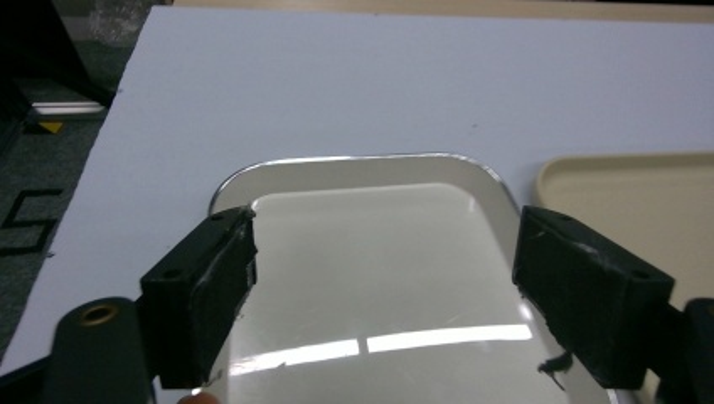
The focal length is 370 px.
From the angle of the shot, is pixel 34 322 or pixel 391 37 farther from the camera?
pixel 391 37

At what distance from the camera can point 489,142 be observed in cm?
24.2

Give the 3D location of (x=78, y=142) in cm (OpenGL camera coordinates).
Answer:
(-78.6, 16.9, -102.1)

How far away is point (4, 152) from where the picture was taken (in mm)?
962

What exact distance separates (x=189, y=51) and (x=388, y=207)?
0.189m

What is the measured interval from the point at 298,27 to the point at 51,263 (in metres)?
0.238

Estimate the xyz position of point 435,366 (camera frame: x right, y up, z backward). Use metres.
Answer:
(0.032, -0.068, -0.151)

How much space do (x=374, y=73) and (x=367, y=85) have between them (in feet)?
0.054

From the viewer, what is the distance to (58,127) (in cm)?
104.5

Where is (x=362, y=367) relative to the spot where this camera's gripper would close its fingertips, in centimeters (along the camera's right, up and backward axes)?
(-0.7, -6.0, -3.4)

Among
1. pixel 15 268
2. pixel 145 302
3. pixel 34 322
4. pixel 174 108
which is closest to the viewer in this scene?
pixel 145 302

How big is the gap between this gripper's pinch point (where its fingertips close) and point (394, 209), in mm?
86

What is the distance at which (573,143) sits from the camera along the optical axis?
0.252 m

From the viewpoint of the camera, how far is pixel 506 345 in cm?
16.0

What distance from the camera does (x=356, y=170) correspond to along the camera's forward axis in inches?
8.22

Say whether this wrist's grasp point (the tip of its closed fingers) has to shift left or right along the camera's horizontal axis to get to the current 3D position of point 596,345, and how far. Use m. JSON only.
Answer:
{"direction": "right", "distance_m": 0.039}

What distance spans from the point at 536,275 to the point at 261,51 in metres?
0.254

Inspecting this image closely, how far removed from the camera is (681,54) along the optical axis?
35.8 centimetres

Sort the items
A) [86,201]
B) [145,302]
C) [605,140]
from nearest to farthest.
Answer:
[145,302], [86,201], [605,140]

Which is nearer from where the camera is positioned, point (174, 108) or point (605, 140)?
point (174, 108)

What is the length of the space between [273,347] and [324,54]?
0.716 ft

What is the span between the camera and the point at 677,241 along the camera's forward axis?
0.207 m

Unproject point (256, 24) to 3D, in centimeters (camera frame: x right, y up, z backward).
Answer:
(-8.2, 14.5, -29.6)

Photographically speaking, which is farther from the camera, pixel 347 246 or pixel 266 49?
pixel 266 49

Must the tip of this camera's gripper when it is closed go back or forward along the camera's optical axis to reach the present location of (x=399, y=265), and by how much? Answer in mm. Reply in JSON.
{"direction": "forward", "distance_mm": 65}

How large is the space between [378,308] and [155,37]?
0.836 feet

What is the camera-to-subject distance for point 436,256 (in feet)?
0.603
